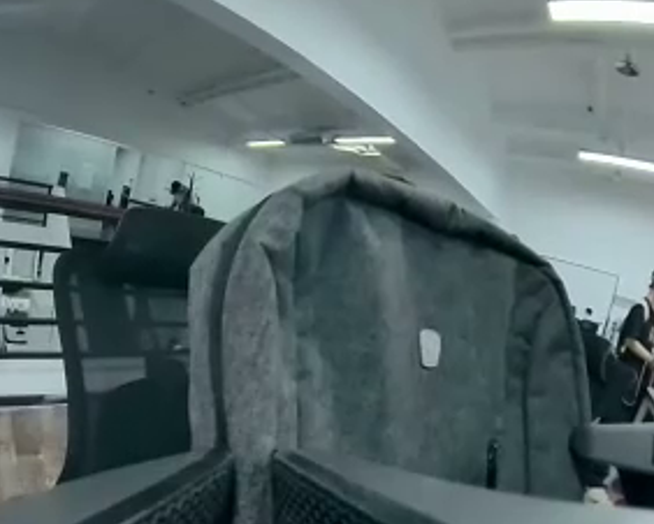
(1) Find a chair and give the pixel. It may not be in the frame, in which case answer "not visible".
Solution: (117, 362)
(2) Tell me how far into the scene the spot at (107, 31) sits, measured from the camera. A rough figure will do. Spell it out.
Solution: Three hundred sixty centimetres.
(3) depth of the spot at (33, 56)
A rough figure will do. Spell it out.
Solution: Three hundred sixty-five centimetres.
